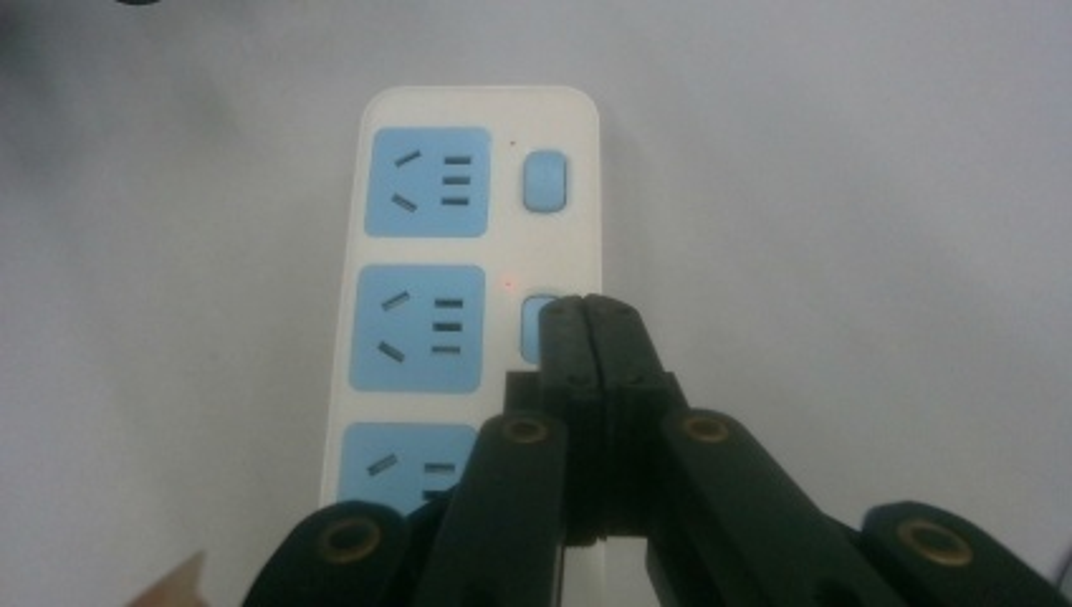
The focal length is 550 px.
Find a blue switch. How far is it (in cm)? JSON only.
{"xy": [544, 163], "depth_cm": 15.4}
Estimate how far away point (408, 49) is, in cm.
20.0
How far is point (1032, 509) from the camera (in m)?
0.158
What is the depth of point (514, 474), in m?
0.063
